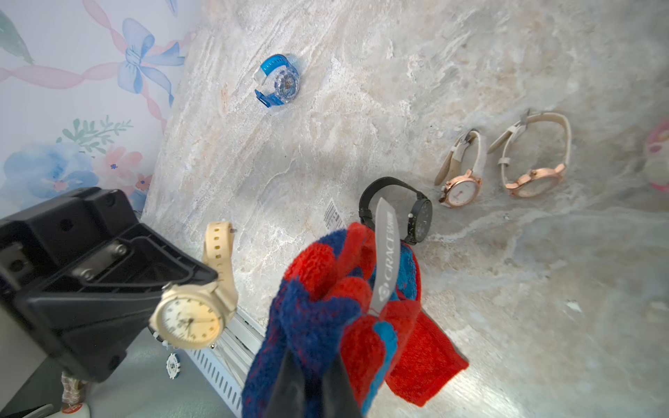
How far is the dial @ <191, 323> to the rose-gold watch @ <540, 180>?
267 mm
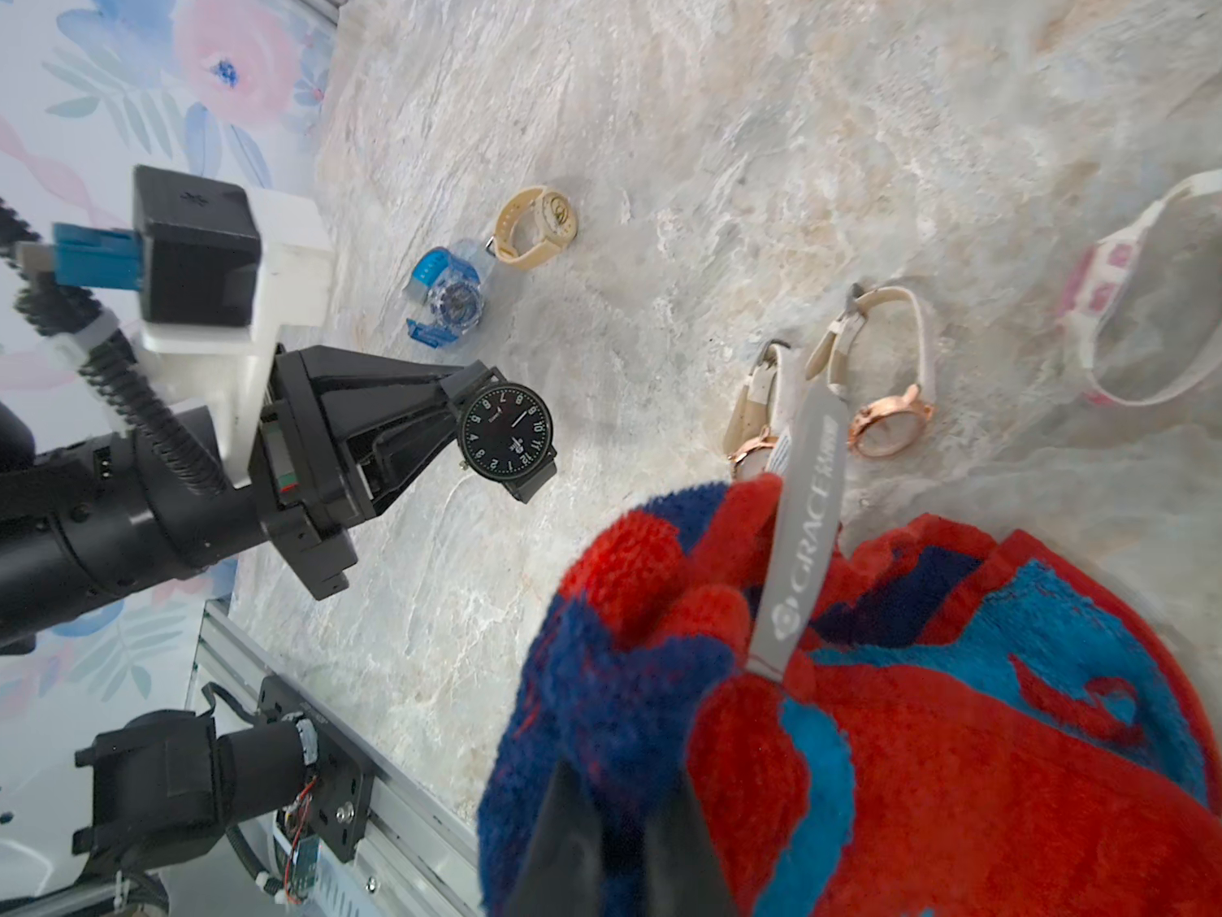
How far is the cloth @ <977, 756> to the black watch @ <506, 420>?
188 mm
